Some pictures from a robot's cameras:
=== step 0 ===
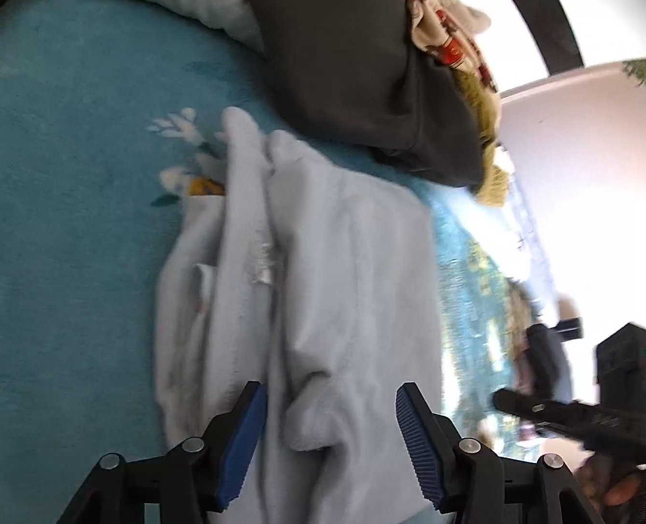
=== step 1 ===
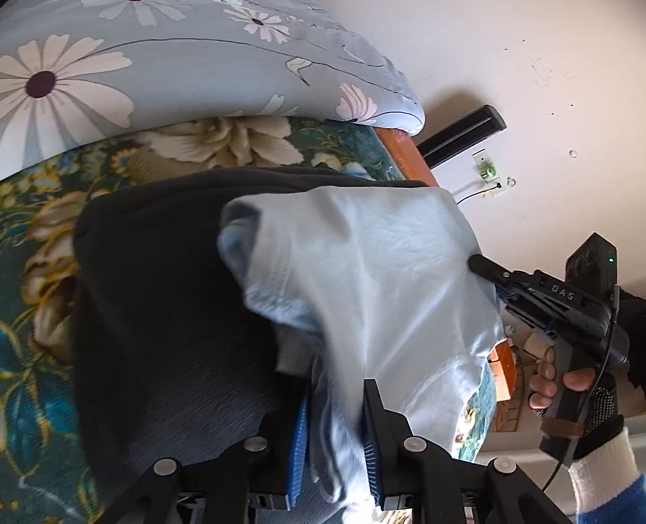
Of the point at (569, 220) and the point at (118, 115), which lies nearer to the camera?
the point at (118, 115)

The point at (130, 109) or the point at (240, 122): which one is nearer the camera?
the point at (130, 109)

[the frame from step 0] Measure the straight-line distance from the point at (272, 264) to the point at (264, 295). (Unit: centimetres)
1.5 cm

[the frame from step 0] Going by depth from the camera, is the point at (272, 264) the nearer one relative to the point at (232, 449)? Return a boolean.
false

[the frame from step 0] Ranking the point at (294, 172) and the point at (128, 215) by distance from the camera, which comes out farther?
the point at (294, 172)

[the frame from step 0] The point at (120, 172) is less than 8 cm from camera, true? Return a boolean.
false

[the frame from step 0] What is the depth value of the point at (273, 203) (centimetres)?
14.3 cm

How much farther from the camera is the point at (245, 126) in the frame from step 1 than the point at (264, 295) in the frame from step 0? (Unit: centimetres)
19.7 cm

